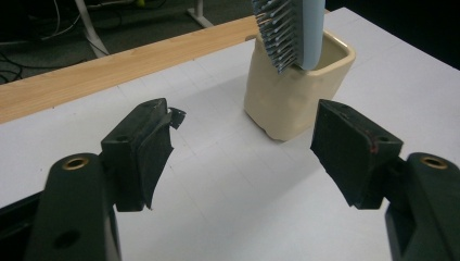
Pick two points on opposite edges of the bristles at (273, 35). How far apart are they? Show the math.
Physical size ≈ 2.3 cm
Edge pixels: (262, 37), (293, 32)
Size in pixels = √((293 − 262)² + (37 − 32)²) = 31 px
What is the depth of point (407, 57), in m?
0.442
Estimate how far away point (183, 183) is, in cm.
24.6
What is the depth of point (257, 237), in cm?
22.0
